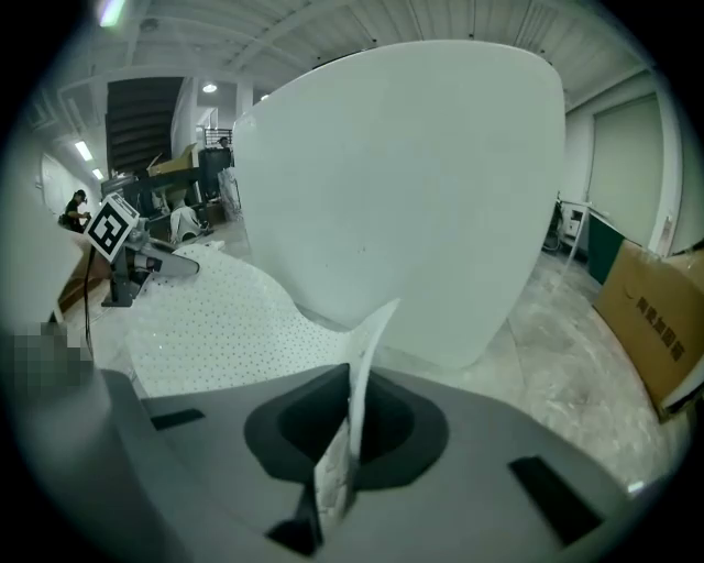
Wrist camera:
From where this photo was taken, how far away is point (x=385, y=287)?
A: 32 cm
B: 124 cm
C: 63 cm
D: 16 cm
Answer:
A
in the picture how much farther away point (x=453, y=348) is than point (x=491, y=221)
A: 21 cm
B: 12 cm
C: 7 cm
Answer:
B
Point (x=449, y=331) is how far from point (x=453, y=348)?
A: 10 cm
B: 2 cm
C: 5 cm
Answer:
C
How far are point (x=425, y=212) and point (x=361, y=216) from each other?
A: 7 cm
B: 11 cm
C: 5 cm
D: 3 cm
Answer:
B
What distance is point (x=449, y=331) from the camera at?
A: 13 cm
B: 29 cm
Answer:
B
Is point (x=220, y=197) or point (x=361, y=216) the nearer one?
A: point (x=361, y=216)
B: point (x=220, y=197)
Answer:
A
does point (x=425, y=212) exceed 17 cm in distance from the camera
A: Yes
B: No
Answer:
A
